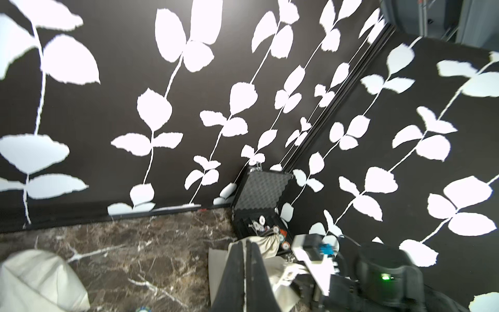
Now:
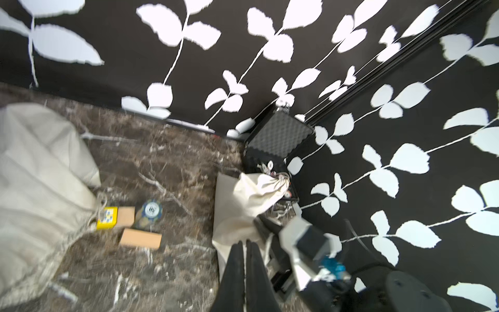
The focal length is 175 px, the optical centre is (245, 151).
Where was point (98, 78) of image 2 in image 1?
[84, 198]
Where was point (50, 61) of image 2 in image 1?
[42, 200]
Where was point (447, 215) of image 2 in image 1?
[431, 226]
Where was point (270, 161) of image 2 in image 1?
[261, 216]
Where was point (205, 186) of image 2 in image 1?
[197, 268]
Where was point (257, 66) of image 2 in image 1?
[221, 144]
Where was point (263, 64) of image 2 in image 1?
[226, 141]
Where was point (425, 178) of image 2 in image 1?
[398, 195]
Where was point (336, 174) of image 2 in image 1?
[325, 211]
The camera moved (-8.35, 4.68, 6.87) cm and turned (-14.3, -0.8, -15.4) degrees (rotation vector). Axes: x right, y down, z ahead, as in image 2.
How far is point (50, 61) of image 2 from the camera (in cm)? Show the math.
Match in image 1: (42, 200)
Lens distortion: small, but non-square pixels can throw off triangulation
Estimated depth ~ 36.7 cm
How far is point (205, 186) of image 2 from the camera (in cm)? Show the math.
Match in image 1: (197, 268)
Lens distortion: small, but non-square pixels can throw off triangulation
Estimated depth ~ 54.9 cm
